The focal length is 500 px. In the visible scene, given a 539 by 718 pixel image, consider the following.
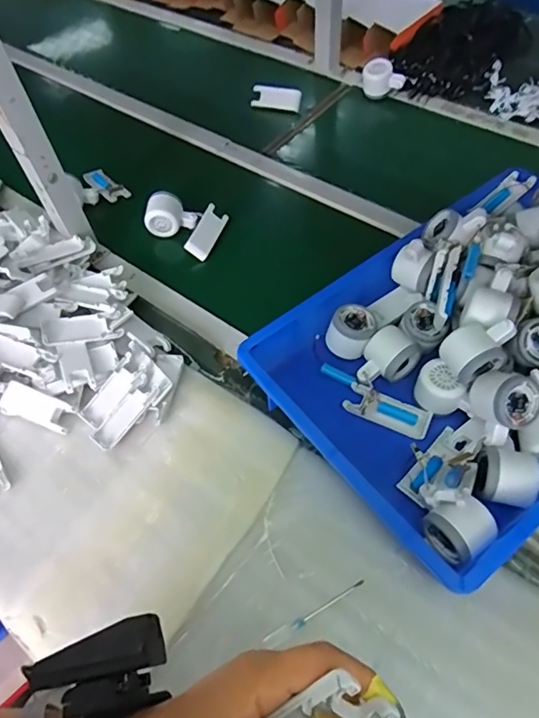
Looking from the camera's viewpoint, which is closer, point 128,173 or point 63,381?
point 63,381

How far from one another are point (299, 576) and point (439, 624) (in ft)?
0.484

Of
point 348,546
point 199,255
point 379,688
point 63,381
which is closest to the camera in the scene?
point 379,688

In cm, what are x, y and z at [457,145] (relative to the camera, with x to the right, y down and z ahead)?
(38.0, -43.2, 101.9)

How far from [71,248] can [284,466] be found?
46.8 centimetres

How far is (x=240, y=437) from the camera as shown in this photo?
0.613 meters

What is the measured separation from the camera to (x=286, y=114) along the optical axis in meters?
1.073

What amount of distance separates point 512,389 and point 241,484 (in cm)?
31.8

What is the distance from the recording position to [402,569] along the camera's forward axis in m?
0.535

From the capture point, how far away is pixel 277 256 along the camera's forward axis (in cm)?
126.0

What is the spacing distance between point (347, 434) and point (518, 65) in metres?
0.951

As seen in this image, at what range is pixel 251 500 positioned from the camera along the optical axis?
57.9cm

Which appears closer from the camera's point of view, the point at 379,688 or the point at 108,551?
the point at 379,688

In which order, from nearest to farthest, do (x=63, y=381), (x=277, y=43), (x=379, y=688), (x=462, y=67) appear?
(x=379, y=688)
(x=63, y=381)
(x=462, y=67)
(x=277, y=43)

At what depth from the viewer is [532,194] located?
0.738 meters

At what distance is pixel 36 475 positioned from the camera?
0.622m

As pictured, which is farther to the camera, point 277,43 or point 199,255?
point 277,43

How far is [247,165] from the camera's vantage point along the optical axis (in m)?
0.991

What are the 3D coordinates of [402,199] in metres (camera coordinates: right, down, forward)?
(0.298, -0.357, 1.126)

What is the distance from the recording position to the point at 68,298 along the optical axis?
713 millimetres

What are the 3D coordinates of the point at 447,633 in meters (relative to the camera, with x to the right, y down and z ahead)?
(0.179, 0.275, 0.501)

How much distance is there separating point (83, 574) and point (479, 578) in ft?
1.334

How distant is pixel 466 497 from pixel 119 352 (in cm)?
47.3
